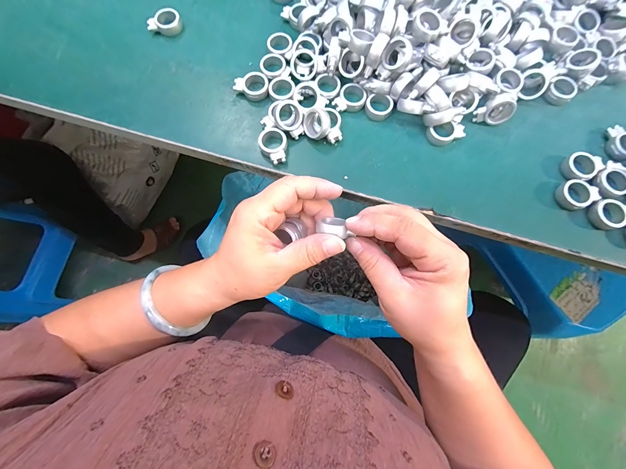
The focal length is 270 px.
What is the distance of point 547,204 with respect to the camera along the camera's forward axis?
0.248 meters

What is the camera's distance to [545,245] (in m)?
0.239

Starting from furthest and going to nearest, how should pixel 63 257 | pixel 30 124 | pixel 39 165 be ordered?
pixel 63 257 > pixel 30 124 > pixel 39 165

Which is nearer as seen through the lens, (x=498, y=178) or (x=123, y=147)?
(x=498, y=178)

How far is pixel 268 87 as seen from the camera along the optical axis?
0.264 metres

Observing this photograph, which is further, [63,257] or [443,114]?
[63,257]

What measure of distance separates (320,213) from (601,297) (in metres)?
0.561

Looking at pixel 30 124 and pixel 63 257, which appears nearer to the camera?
pixel 30 124

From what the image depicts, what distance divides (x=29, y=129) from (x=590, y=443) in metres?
1.822

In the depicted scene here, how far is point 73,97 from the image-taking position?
0.273m

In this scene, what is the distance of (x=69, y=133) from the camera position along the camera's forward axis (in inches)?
26.25

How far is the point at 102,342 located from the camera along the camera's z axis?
23.0 cm

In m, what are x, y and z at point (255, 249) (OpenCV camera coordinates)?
(-0.041, 0.011, 0.196)

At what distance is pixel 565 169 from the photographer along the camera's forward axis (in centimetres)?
25.1

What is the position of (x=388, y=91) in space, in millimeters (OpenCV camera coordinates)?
(71, -136, 259)

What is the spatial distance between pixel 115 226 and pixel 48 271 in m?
0.210

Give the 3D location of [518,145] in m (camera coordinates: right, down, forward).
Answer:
(0.195, -0.085, 0.260)

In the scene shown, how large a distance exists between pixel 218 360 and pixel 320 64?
275mm

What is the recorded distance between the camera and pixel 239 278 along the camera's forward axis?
0.200 metres

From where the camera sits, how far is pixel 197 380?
0.183m

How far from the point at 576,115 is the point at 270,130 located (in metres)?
0.298

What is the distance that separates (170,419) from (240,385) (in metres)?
0.043

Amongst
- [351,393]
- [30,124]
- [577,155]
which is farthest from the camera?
[30,124]
